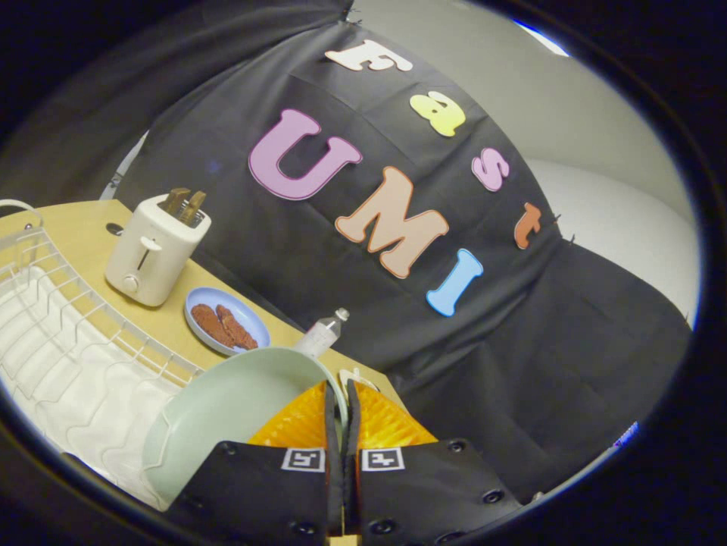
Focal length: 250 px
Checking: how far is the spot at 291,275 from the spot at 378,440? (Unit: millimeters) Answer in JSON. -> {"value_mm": 787}
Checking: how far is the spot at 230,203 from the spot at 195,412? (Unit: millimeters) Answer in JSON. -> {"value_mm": 737}
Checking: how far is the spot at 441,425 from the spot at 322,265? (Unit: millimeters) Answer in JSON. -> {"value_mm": 1033}
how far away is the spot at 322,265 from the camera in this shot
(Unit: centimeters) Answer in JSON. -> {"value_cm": 84.1}
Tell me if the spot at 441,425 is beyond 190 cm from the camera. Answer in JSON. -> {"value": false}
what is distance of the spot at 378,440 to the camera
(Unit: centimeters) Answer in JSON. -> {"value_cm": 7.3}
